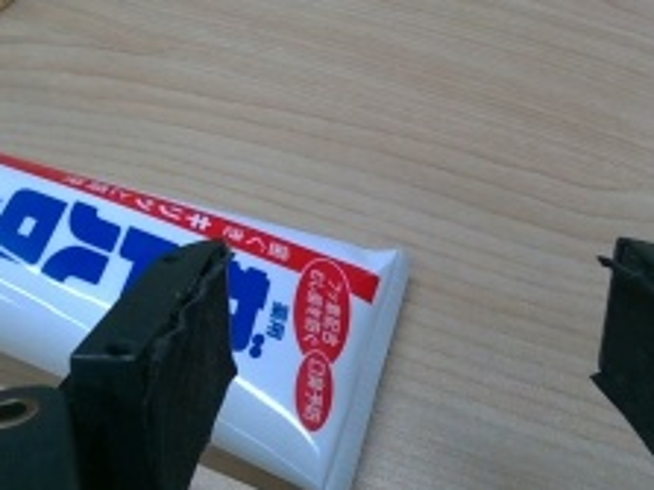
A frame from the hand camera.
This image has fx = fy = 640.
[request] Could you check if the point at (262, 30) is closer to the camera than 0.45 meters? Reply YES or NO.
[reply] YES
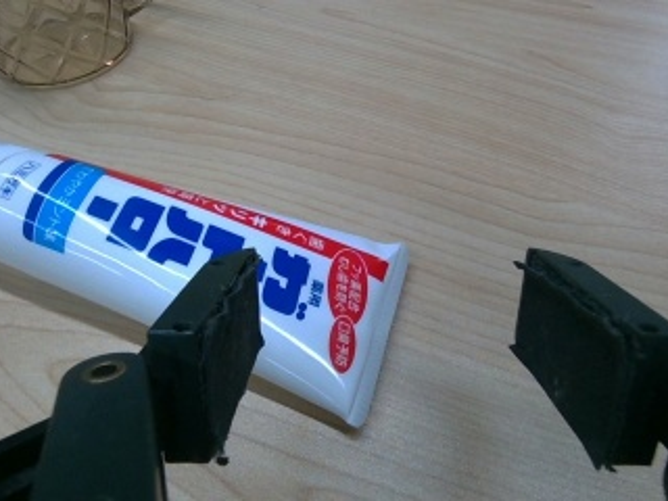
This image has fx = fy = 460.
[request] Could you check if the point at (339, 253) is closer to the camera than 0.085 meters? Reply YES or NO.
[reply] NO
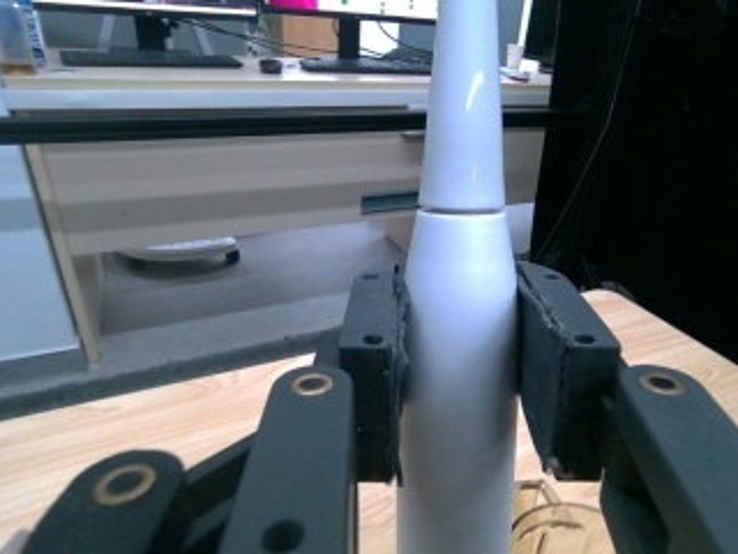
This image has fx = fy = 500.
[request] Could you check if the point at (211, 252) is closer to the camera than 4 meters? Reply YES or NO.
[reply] YES
